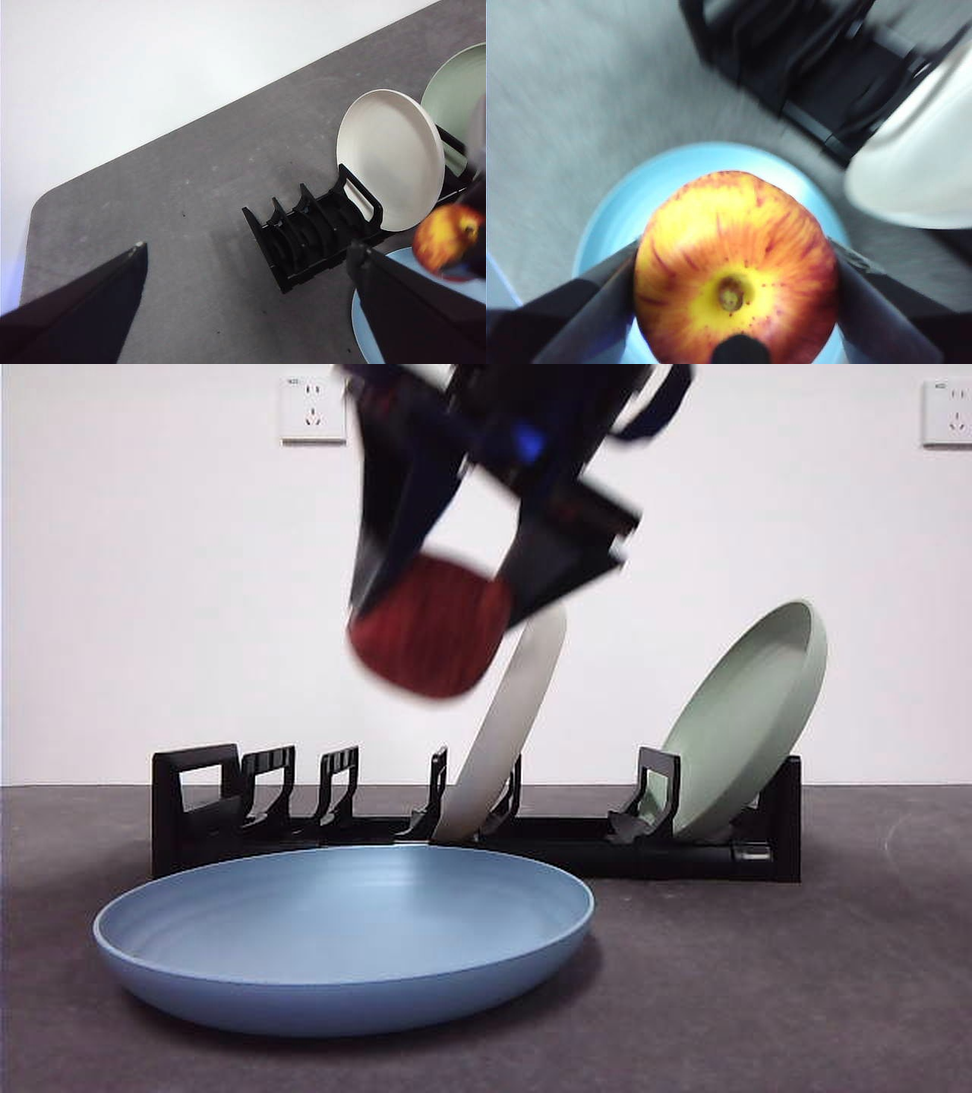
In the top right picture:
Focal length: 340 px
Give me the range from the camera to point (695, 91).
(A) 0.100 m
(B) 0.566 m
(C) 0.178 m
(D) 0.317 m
(D) 0.317 m
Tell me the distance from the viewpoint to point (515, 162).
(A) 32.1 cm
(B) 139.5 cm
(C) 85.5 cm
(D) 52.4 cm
(A) 32.1 cm
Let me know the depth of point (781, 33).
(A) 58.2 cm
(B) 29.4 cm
(B) 29.4 cm
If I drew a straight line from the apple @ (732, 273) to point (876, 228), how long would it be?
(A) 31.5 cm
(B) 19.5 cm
(B) 19.5 cm
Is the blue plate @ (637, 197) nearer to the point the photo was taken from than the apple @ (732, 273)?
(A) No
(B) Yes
(A) No
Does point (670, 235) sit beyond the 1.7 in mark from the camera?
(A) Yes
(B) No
(A) Yes
